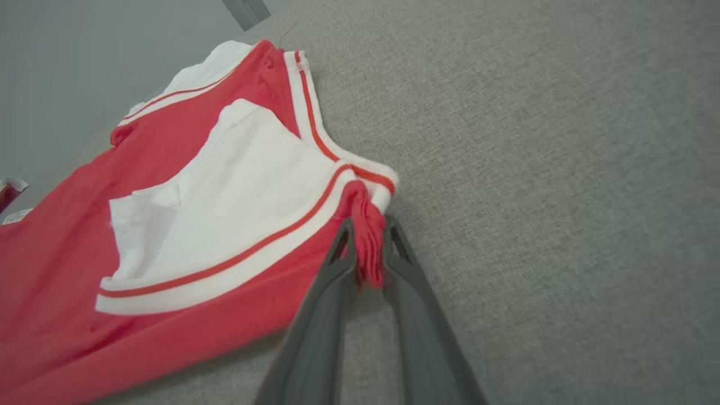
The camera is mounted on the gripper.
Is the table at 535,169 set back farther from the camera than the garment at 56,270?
No
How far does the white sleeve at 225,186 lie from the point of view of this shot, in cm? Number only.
16.8
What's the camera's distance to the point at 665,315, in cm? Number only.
8.1
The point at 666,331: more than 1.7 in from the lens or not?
Yes
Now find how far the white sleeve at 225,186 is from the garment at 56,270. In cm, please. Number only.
16.9
